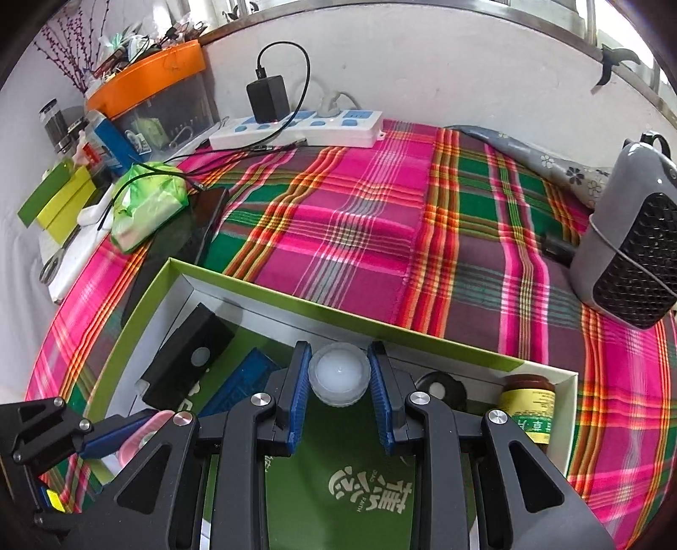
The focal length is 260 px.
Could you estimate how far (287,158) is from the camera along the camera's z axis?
0.276 m

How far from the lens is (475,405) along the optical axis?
0.363 feet

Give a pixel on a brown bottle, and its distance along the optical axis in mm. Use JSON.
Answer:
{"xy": [528, 408], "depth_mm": 82}

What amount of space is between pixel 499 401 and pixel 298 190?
0.228 m

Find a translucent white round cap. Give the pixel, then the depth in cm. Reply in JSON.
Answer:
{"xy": [338, 374], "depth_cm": 10.9}

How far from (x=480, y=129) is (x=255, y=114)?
310mm

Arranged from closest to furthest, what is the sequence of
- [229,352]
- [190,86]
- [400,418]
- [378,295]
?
[400,418]
[229,352]
[378,295]
[190,86]

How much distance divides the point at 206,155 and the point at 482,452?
1.490 ft

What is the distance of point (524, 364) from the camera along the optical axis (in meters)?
0.091

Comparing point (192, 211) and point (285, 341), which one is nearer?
point (285, 341)

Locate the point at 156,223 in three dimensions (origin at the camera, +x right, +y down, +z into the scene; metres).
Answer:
(-0.180, -0.061, 0.211)

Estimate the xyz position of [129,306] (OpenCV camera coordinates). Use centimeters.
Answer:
(-17.6, 1.9, 17.0)

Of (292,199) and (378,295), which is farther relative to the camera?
(292,199)

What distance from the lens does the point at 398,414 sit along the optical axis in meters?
0.072

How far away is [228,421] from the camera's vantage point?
0.066m

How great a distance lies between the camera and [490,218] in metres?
0.192

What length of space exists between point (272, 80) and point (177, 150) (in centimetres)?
26.5

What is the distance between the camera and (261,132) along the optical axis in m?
0.294

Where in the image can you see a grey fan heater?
[630,253]

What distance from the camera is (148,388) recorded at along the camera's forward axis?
0.329 ft
